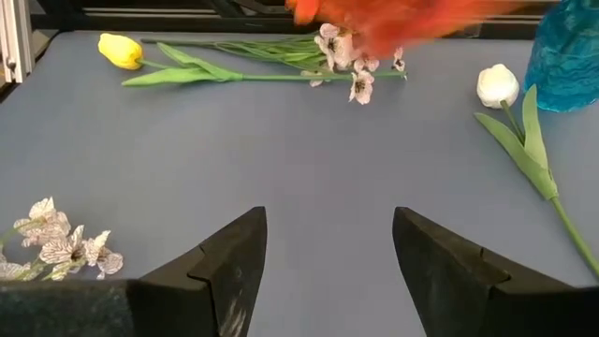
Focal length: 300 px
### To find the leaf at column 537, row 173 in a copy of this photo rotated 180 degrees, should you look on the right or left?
left

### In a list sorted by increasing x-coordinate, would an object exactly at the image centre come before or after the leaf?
before

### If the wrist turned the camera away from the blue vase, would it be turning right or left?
left

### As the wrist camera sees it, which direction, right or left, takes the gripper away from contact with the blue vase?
left

